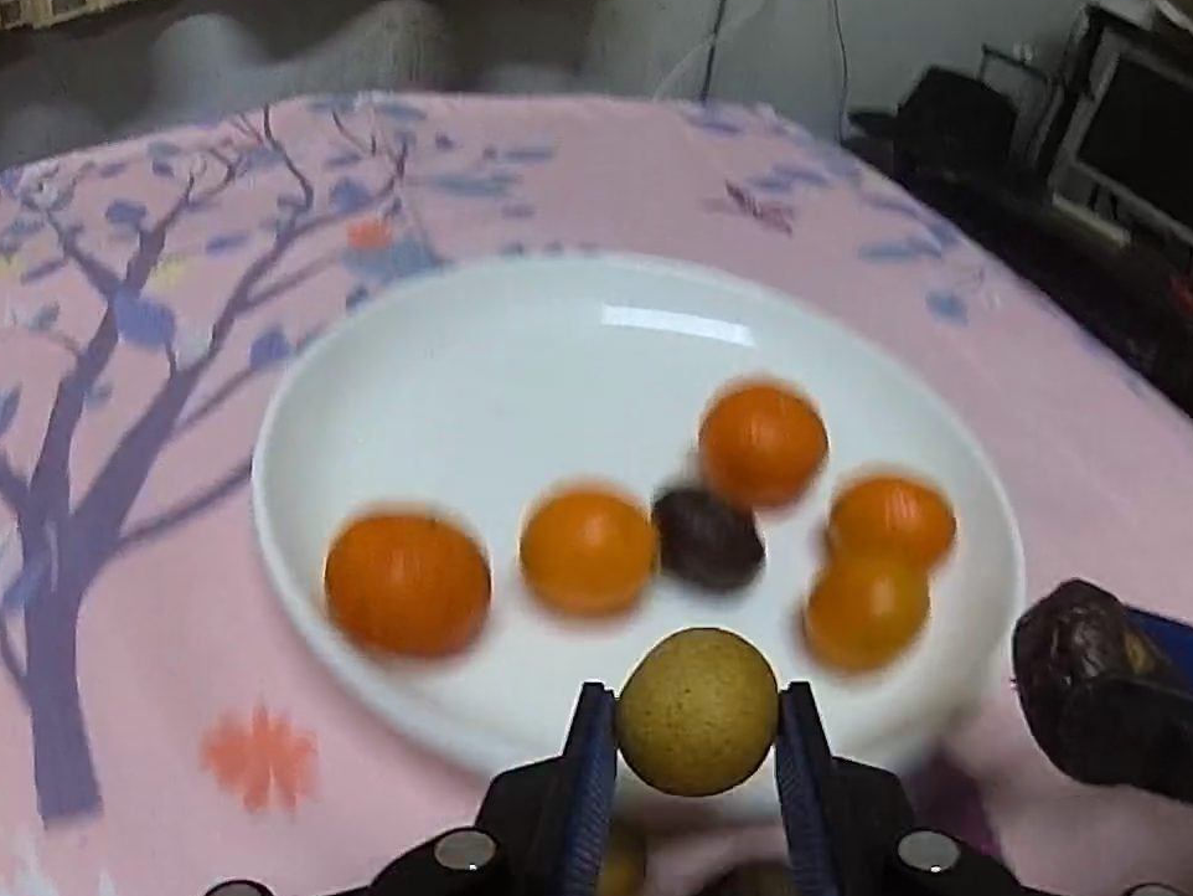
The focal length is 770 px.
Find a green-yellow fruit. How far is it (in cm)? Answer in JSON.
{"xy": [700, 703], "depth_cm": 11.5}
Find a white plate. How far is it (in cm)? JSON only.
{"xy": [479, 389], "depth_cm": 28.3}
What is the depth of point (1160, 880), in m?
0.19
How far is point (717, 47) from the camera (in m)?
1.03
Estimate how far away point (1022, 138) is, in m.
1.34
